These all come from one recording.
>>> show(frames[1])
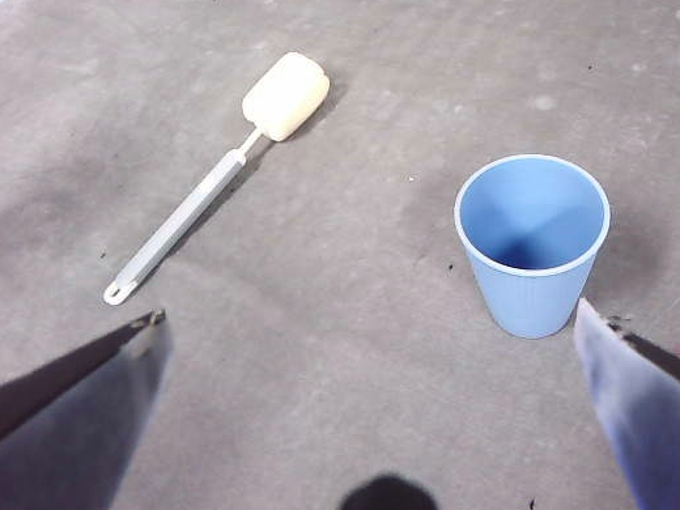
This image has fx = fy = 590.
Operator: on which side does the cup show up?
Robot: right
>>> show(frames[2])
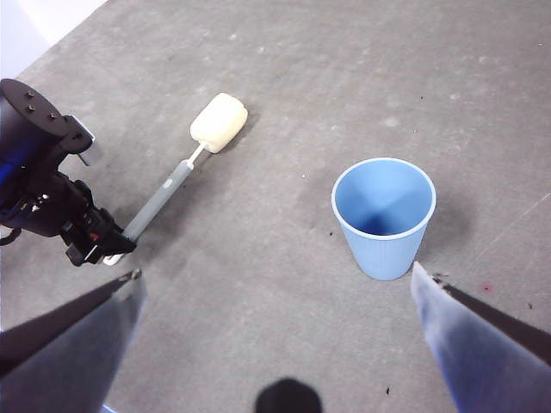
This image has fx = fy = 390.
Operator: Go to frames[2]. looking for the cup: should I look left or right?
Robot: right
